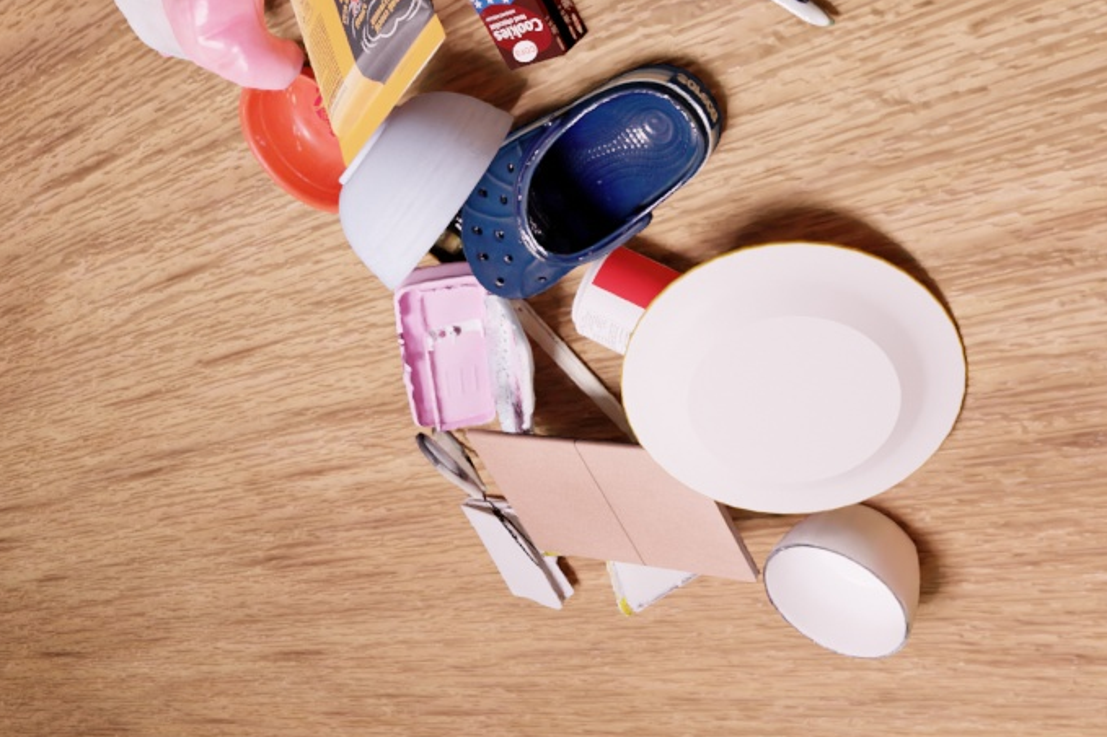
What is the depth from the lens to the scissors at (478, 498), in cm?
128.4
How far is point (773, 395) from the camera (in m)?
0.99
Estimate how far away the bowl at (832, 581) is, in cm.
111.8
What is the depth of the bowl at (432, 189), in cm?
104.3
